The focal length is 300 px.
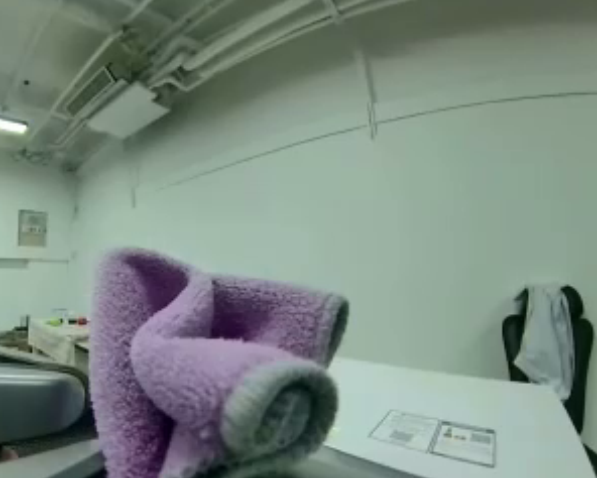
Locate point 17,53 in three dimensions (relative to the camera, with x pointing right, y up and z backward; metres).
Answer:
(-2.517, 2.051, -2.010)

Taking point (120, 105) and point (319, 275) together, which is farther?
point (120, 105)

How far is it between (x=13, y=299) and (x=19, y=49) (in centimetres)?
329.2

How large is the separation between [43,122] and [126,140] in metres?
1.081

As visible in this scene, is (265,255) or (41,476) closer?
(41,476)

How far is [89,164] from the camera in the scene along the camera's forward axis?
3957 millimetres

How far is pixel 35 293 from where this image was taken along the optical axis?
10.711 feet

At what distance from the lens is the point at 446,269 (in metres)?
1.799

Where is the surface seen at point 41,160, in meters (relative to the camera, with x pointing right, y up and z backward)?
(-3.652, 1.375, -3.471)

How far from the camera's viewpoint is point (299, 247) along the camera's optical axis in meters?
2.241

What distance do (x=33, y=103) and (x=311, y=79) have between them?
3.101 m

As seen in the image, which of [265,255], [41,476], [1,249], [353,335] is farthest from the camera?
[1,249]

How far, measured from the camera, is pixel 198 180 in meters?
2.796

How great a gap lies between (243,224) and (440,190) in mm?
1424

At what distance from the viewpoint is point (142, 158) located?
3.281 m

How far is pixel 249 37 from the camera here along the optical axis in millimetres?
2046

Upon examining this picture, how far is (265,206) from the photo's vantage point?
242.6 centimetres

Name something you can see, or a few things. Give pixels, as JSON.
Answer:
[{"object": "purple cloth", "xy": [182, 428]}]
